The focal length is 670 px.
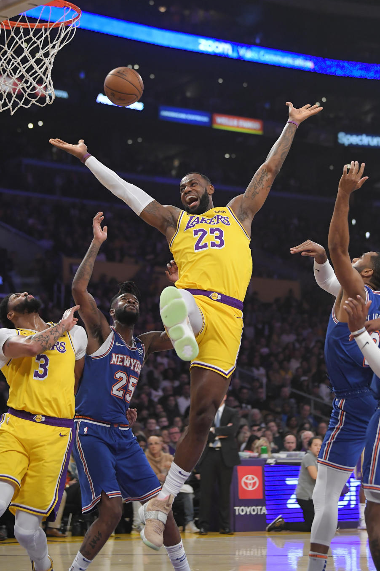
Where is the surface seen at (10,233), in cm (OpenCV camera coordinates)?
(-569, -164, 2122)

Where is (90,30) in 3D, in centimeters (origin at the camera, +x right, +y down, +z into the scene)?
(-335, -859, 2259)

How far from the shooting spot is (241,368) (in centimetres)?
1962

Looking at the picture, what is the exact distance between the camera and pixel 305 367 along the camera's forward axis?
19.7 metres

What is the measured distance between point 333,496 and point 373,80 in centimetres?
2527

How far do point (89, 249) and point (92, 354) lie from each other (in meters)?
0.90

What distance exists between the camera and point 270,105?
2981 cm

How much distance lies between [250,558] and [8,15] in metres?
6.16

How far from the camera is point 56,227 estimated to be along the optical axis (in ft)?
72.6

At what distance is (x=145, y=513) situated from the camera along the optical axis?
430 cm

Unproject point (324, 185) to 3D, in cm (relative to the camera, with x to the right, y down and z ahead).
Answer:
(605, -448, 3002)

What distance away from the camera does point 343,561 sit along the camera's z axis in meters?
7.52

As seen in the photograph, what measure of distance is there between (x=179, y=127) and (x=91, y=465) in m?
23.9

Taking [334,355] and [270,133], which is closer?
[334,355]

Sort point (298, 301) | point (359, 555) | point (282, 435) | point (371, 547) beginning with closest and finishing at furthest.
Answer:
1. point (371, 547)
2. point (359, 555)
3. point (282, 435)
4. point (298, 301)

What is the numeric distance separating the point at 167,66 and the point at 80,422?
23733 millimetres

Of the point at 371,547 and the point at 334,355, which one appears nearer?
the point at 371,547

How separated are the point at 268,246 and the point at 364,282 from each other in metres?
21.7

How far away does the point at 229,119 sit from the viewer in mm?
28136

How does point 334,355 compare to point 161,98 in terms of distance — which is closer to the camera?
point 334,355

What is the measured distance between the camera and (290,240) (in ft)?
87.4

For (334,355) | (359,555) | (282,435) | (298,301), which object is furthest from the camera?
(298,301)

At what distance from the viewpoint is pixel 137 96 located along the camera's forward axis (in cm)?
602
